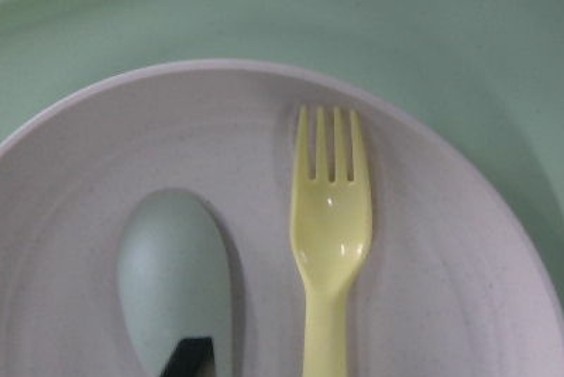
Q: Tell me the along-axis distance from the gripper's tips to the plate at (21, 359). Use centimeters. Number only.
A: 4.6
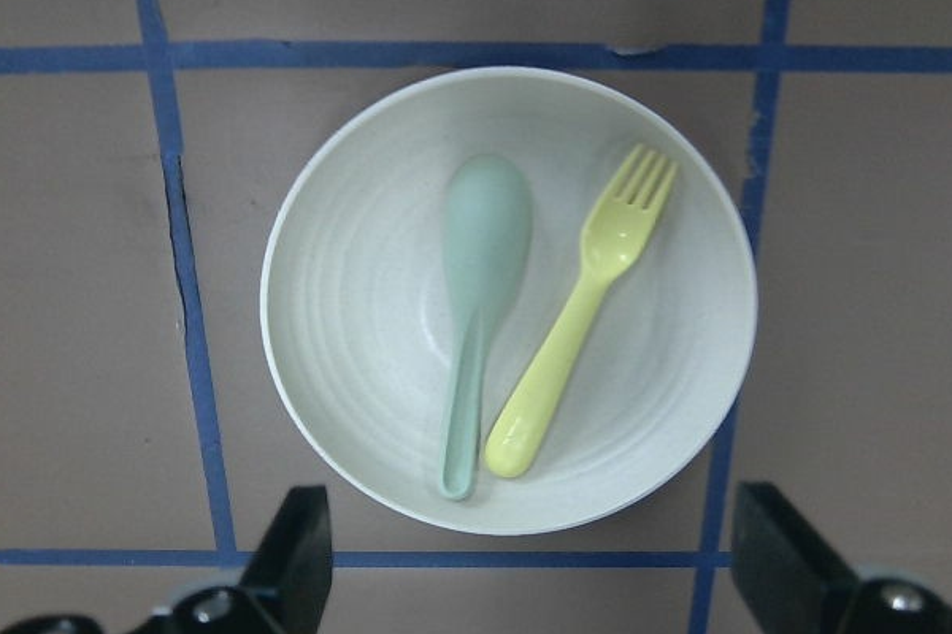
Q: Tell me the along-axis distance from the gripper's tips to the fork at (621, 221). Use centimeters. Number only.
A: 15.8
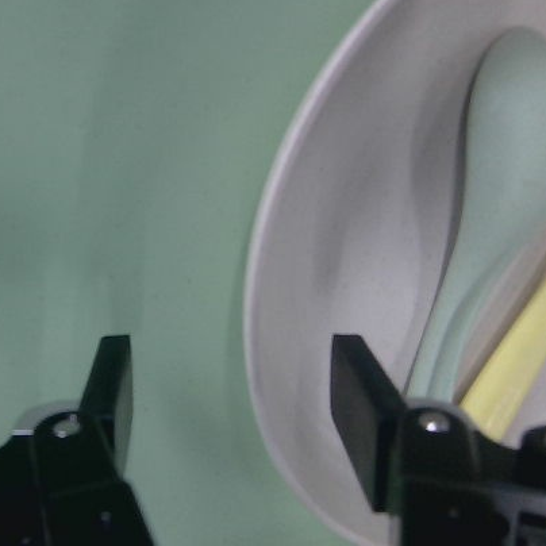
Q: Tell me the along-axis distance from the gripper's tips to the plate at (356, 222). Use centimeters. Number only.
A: 2.9
